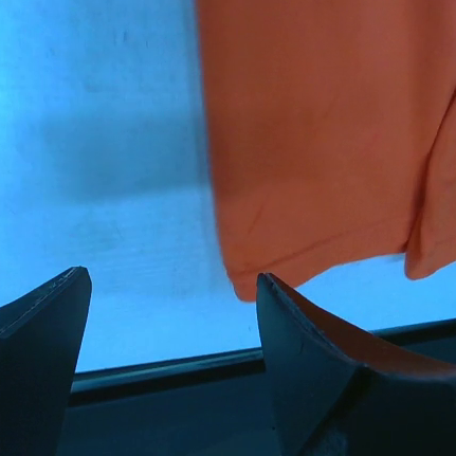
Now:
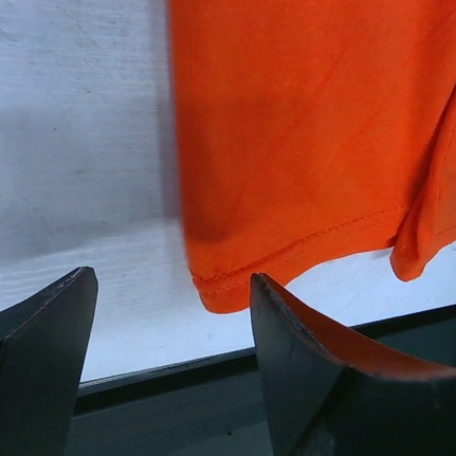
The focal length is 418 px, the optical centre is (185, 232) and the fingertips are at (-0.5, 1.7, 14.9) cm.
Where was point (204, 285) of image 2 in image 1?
[237, 277]
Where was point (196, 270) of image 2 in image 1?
[229, 264]
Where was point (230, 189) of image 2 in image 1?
[254, 194]
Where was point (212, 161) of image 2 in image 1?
[238, 172]
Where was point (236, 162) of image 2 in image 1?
[259, 173]
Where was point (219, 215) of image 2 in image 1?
[246, 216]
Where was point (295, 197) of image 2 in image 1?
[313, 203]
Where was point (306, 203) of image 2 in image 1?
[323, 209]
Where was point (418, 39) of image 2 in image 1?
[410, 70]
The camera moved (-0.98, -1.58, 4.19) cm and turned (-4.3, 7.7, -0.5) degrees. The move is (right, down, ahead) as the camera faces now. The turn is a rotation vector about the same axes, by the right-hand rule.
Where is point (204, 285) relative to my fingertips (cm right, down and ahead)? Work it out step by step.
Same point in image 1: (237, 277)
Lens distortion: small
Without the rotation = (237, 277) rotated by (4.3, -7.7, 0.5) degrees = (180, 245)
Shift in y = 245 - 285 = -40 px
Pixels from centre = 245 - 232 = 13 px
Depth = (focal length · move down - pixels from centre · move ahead) / shift = (418 · (-1.58) - 13 · 4.19) / (-40) = (-660.44 - 54.47) / (-40) = -714.91 / (-40) = 17.9 cm
Right of the camera = (x - centre x) · depth / focal length = (204 - 185) · 17.9 / 418 = 0.8 cm
Down from the camera = (y - centre y) · depth / focal length = (285 - 232) · 17.9 / 418 = 2.3 cm
Offset = (right, down, depth) - fingertips = (0.8, 2.3, 17.9) - (-0.5, 1.7, 14.9) = (1.3, 0.6, 3.0) cm
Between the fingers? no
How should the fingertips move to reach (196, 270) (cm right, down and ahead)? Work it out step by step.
Same point in image 1: (229, 264)
Lens distortion: small
Without the rotation = (229, 264) rotated by (4.3, -7.7, 0.5) degrees = (172, 233)
Shift in y = 233 - 270 = -37 px
Pixels from centre = 233 - 232 = 1 px
Depth = (focal length · move down - pixels from centre · move ahead) / shift = (418 · (-1.58) - 1 · 4.19) / (-37) = (-660.44 - 4.19) / (-37) = -664.63 / (-37) = 18.0 cm
Right of the camera = (x - centre x) · depth / focal length = (196 - 185) · 18.0 / 418 = 0.5 cm
Down from the camera = (y - centre y) · depth / focal length = (270 - 232) · 18.0 / 418 = 1.6 cm
Offset = (right, down, depth) - fingertips = (0.5, 1.6, 18.0) - (-0.5, 1.7, 14.9) = (1.0, -0.1, 3.1) cm
Between the fingers? no
